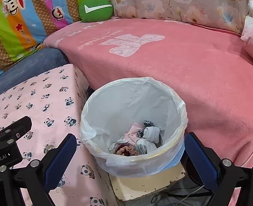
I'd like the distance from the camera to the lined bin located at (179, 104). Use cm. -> 28.9 cm
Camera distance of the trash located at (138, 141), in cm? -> 42.8 cm
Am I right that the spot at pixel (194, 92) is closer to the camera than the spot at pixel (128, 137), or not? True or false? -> true
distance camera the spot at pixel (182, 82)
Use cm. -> 31.6 cm
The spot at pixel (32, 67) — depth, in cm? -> 69.2 cm
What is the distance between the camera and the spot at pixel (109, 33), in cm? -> 67.8 cm
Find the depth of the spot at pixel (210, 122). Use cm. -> 27.7 cm
